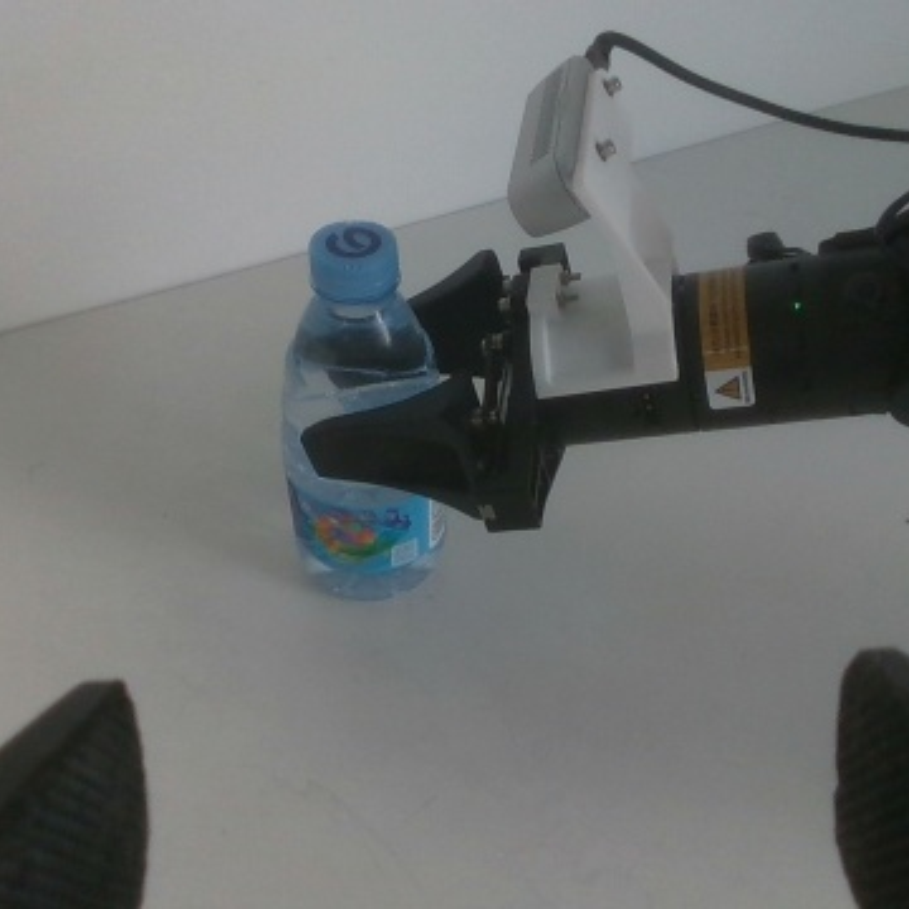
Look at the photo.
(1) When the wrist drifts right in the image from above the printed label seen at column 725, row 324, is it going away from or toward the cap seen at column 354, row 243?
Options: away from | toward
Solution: away from
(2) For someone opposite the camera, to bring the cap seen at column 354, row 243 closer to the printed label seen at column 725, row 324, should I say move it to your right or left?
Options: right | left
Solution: left
